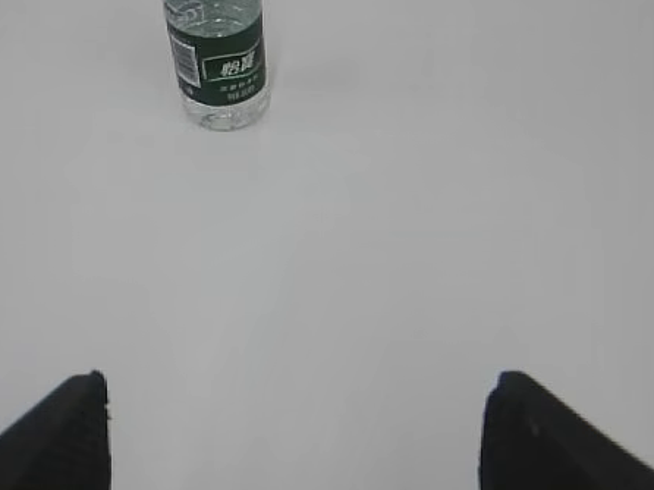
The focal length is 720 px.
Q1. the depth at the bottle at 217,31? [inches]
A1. Around 16.5 inches.

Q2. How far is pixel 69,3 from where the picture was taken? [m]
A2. The depth is 0.556 metres.

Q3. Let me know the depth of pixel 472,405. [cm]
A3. About 36.6 centimetres from the camera.

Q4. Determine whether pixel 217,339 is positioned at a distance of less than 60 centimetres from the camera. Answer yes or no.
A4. yes

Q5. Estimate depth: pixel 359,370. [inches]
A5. Looks like 14.7 inches.

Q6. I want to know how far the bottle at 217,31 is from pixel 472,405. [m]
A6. I get 0.252 metres.

